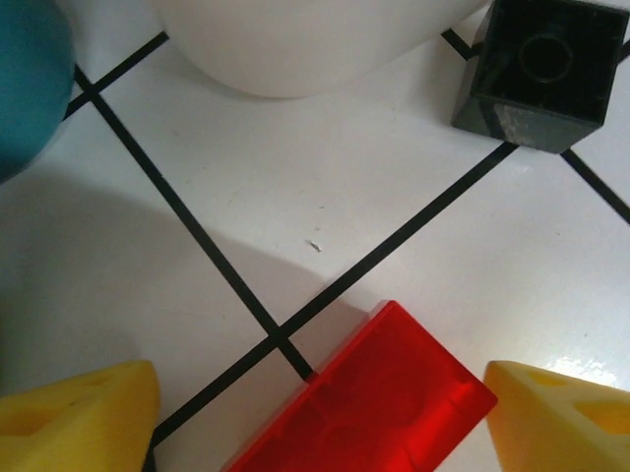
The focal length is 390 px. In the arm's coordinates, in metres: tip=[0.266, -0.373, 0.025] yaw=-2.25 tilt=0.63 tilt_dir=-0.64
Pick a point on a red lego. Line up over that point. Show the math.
Red lego: at (374, 388)
Going straight down, the gripper lands at: (319, 379)
Gap right in the image ≈ 0.013 m
Gap up in the image ≈ 0.000 m
Image right, in the arm's axes = (cos(yaw), sin(yaw)) = (cos(-2.25), sin(-2.25)) = (-0.628, -0.778)
Image up, in the arm's axes = (-sin(yaw), cos(yaw)) = (0.778, -0.628)
Move = gap right · image right + gap up · image up = 0.013 · (-0.628, -0.778) + 0.000 · (0.778, -0.628) = (-0.008, -0.010) m
Target = tip + move = (0.266, -0.373) + (-0.008, -0.010) = (0.258, -0.383) m
Distance to move = √((-0.008)² + (-0.010)²) = 0.013 m
Already lined up (within 0.02 m)? 0.013 < 0.02, so yes
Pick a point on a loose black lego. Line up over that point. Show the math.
Loose black lego: at (536, 69)
Going straight down, the gripper lands at: (319, 379)
Gap right in the image ≈ 0.054 m
Gap up in the image ≈ 0.075 m
Image right, in the arm's axes = (cos(yaw), sin(yaw)) = (cos(-2.25), sin(-2.25)) = (-0.628, -0.778)
Image up, in the arm's axes = (-sin(yaw), cos(yaw)) = (0.778, -0.628)
Move = gap right · image right + gap up · image up = 0.054 · (-0.628, -0.778) + 0.075 · (0.778, -0.628) = (0.024, -0.089) m
Target = tip + move = (0.266, -0.373) + (0.024, -0.089) = (0.290, -0.462) m
Distance to move = √(0.024² + (-0.089)²) = 0.092 m
Already lined up (within 0.02 m)? 0.092 ≥ 0.02, so no
